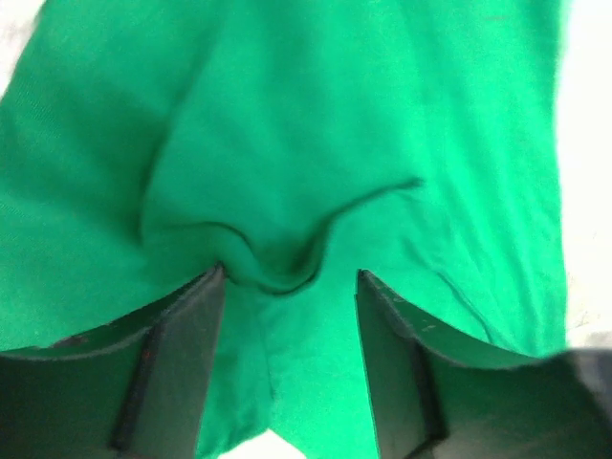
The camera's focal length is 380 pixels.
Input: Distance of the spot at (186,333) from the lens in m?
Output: 0.102 metres
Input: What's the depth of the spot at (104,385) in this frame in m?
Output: 0.061 metres
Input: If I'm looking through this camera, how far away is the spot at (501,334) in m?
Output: 0.349 metres
